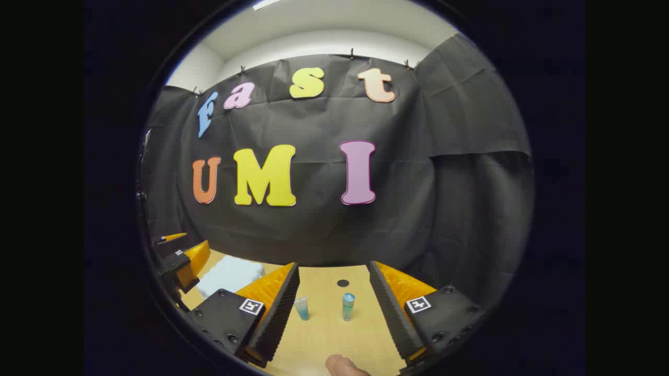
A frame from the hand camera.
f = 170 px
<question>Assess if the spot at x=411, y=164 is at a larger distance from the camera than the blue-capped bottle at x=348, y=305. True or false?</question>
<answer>true</answer>
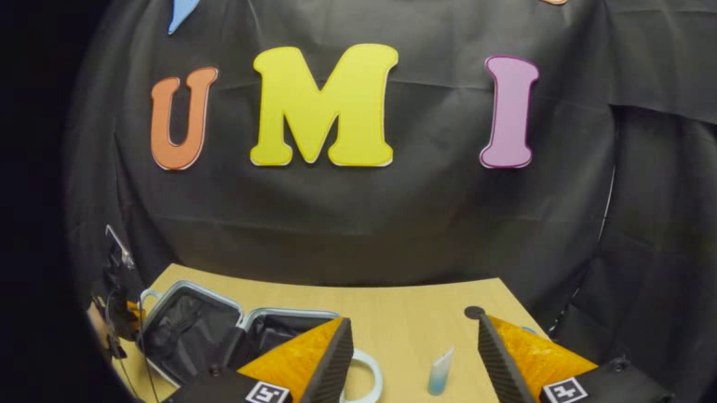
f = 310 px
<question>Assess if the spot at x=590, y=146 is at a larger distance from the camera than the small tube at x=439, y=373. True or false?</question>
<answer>true</answer>
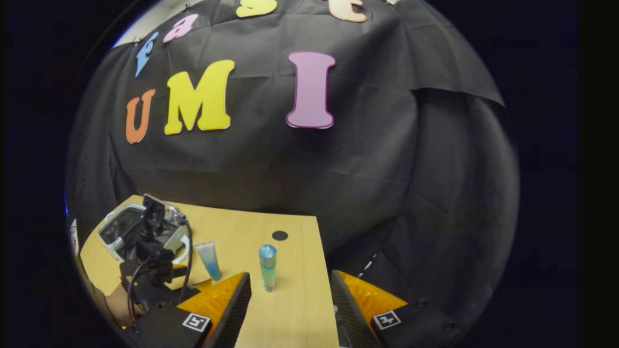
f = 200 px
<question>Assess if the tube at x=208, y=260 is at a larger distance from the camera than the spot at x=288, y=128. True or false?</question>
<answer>false</answer>
